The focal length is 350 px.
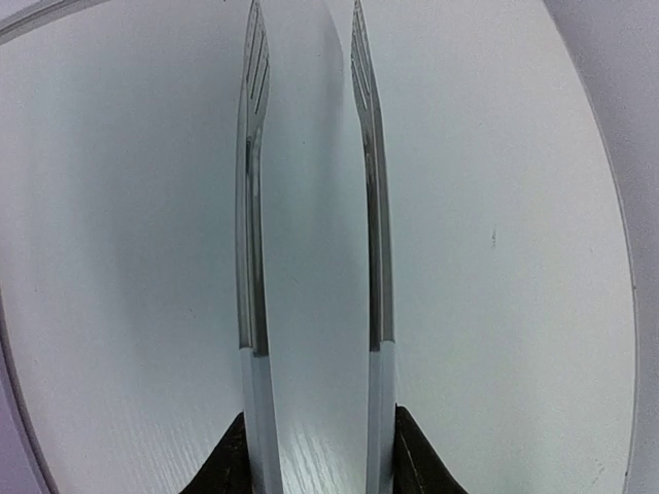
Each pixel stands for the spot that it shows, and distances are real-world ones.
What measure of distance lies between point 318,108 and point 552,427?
25.5 cm

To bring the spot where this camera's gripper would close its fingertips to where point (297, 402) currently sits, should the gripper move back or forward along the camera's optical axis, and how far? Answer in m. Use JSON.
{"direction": "forward", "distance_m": 0.069}

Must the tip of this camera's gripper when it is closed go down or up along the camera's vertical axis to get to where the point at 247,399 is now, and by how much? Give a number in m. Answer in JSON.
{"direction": "down", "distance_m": 0.022}

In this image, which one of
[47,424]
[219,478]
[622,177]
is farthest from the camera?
[622,177]

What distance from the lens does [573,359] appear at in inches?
7.61

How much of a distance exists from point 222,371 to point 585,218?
252 millimetres

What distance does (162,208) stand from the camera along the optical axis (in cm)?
15.9

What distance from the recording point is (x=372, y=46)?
0.185 m

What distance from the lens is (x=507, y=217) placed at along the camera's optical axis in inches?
7.50

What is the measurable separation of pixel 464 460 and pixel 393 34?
0.865ft

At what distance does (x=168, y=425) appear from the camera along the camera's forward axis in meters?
0.151

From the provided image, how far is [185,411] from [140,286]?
0.065 meters

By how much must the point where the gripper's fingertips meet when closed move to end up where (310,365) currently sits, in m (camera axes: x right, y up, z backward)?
(-0.005, -0.005, -0.072)

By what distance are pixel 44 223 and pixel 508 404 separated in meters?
0.284

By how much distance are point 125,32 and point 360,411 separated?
0.253 m

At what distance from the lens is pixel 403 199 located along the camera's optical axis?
0.589 feet

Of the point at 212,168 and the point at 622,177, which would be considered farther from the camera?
the point at 622,177

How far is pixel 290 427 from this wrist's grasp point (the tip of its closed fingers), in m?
0.079

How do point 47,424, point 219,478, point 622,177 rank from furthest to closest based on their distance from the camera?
1. point 622,177
2. point 47,424
3. point 219,478

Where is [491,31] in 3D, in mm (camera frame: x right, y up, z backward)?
(123, 157, -204)

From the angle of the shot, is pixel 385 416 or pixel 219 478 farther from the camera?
pixel 385 416

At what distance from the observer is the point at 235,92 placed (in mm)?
170

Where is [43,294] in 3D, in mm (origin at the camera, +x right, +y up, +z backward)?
(-145, -25, -144)

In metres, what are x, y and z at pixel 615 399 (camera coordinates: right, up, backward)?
(0.238, -0.124, -0.200)

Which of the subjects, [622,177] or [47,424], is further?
[622,177]

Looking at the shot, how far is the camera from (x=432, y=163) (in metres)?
0.185

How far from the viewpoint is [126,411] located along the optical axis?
14.7cm
